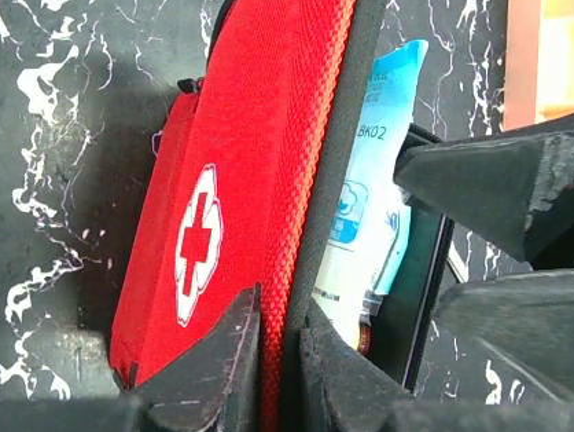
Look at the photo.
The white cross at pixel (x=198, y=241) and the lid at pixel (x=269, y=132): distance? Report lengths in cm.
The distance is about 5.9 centimetres.
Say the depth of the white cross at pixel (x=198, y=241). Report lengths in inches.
About 7.2 inches from the camera.
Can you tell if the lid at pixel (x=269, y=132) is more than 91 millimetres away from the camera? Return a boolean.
true
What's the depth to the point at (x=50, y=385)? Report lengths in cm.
Close to 39.0 centimetres.
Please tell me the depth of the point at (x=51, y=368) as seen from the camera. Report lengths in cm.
Somewhere near 38.9 centimetres.
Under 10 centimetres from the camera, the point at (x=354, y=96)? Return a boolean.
false
